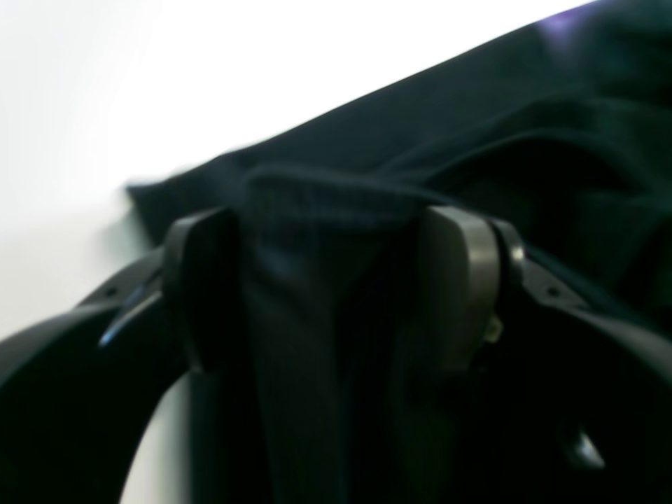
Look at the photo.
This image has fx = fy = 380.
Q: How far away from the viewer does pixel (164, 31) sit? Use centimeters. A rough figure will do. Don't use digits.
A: seventeen centimetres
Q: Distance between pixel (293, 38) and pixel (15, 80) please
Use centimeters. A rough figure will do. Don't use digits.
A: twelve centimetres
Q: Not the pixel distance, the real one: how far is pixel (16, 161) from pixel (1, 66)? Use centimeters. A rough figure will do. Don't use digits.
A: four centimetres
